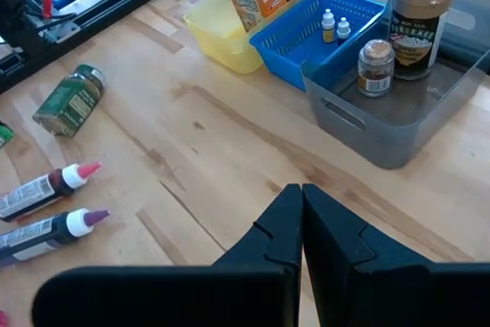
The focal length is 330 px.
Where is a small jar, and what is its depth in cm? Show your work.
Position in the image: (375, 63)
Edges: (373, 97), (378, 39)
Apparent size = √((378 - 373)² + (97 - 39)²) = 58 px
True size ≈ 6.6 cm
Depth = focal length × true size / apparent size = 330 × 6.6 / 58 = 37.6 cm
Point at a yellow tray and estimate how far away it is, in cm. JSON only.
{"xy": [243, 63], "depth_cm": 44.9}
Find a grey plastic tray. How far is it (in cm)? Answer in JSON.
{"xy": [384, 127], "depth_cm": 28.0}
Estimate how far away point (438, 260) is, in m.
0.282
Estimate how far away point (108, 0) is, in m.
0.661
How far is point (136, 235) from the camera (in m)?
0.352
